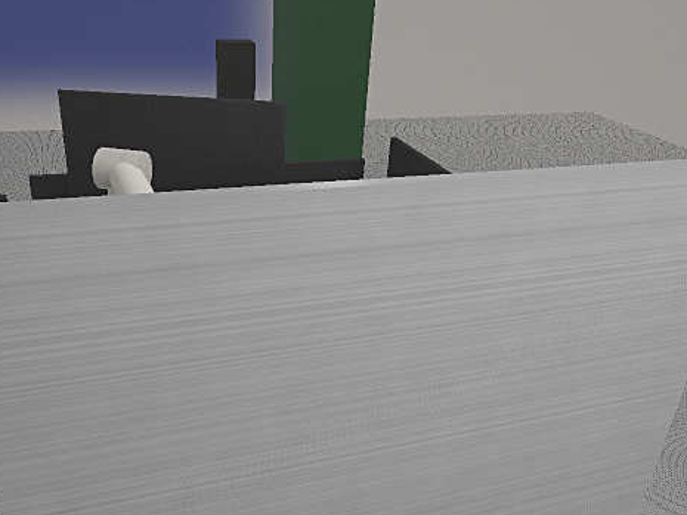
What's the depth to the spot at [105, 137] (metres)? Reply in plain English. -> The estimated depth of the spot at [105, 137] from the camera is 1.77 m.
What's the camera depth reading for the spot at [142, 146] (metres)? Reply in plain English. -> The distance from the camera to the spot at [142, 146] is 1.78 m.
Find the depth of the spot at [152, 183]. Report lengths in metres. Reply in plain English. -> The range from the camera to the spot at [152, 183] is 1.82 m.
Say how far the spot at [185, 346] is from the spot at [152, 183]. Report lengths in metres. Reply in plain English. -> The straight-line distance between the spot at [185, 346] and the spot at [152, 183] is 1.15 m.
Work out how far the spot at [185, 346] is from the camera's viewpoint. Report lengths in metres. Reply in plain English. -> The depth at the spot at [185, 346] is 0.76 m.
Please report the distance between the lens and the spot at [108, 123]. Report lengths in metres. Reply in plain English. -> Seen from the camera, the spot at [108, 123] lies at a depth of 1.75 m.
Could you estimate how far the spot at [602, 244] is from the camera (metres)? Reply in plain English. -> In this image, the depth of the spot at [602, 244] is roughly 0.92 m.
